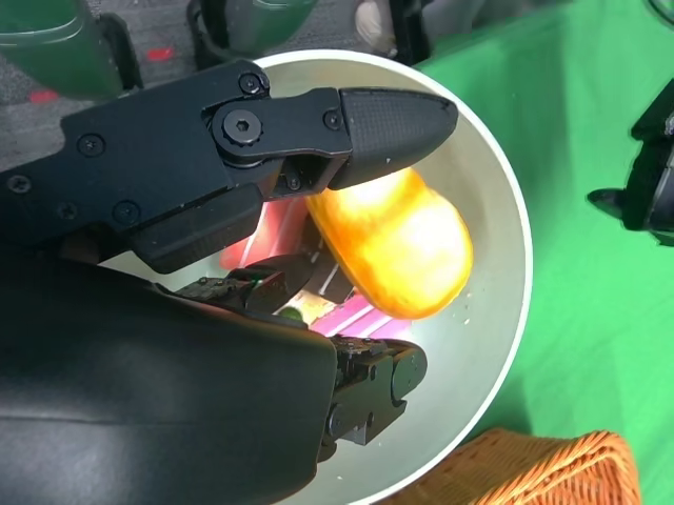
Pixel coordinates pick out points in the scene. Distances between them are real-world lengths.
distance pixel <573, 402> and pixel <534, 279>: 0.13 m
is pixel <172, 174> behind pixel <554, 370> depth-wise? No
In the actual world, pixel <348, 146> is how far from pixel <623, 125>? 0.36 m
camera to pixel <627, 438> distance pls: 0.39 m
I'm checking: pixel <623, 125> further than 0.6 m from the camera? No
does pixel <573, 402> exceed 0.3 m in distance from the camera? Yes
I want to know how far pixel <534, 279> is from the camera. 0.33 m
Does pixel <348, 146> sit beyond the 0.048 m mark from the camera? Yes
